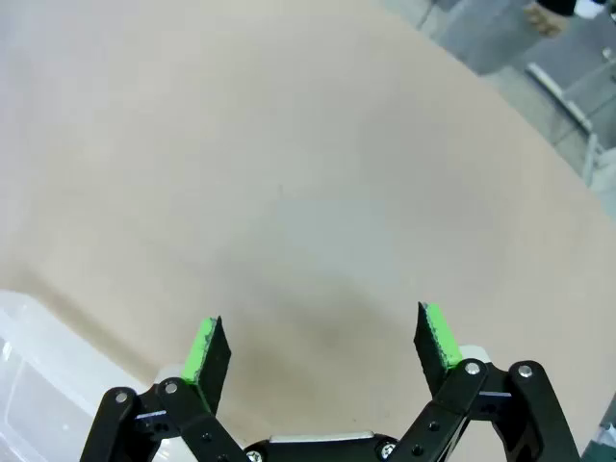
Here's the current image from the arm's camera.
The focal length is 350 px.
The estimated depth of the point at [203, 137] from the camera is 24.2 cm.
Of the point at [526, 254] and the point at [14, 289], the shallower in depth is the point at [14, 289].
In camera coordinates, the point at [63, 433] has a depth of 20.3 cm.
